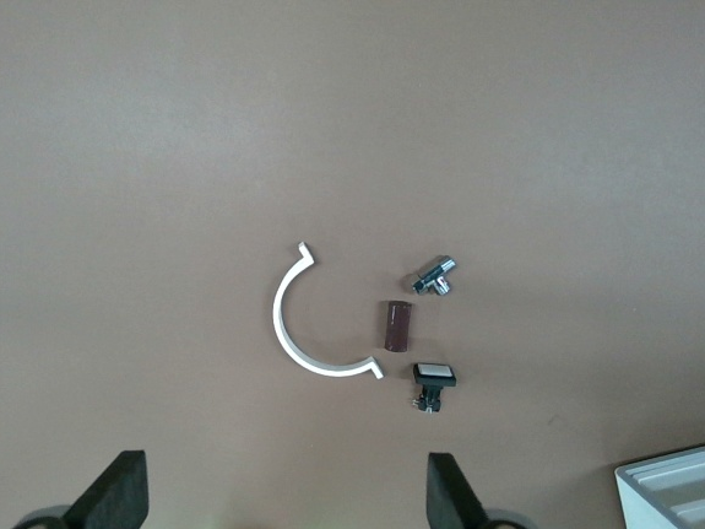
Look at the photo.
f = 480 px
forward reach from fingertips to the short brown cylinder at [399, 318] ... 43.0 centimeters.
